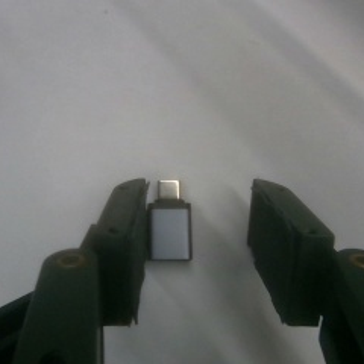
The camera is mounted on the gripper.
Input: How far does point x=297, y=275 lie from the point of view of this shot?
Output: 7.2 cm
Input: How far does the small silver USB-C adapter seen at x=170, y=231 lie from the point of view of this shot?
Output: 10.6 cm
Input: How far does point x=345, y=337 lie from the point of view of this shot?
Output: 6.2 cm
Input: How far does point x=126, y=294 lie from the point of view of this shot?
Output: 7.0 cm
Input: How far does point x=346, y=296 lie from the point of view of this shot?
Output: 6.2 cm
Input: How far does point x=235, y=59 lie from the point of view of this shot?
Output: 13.0 cm
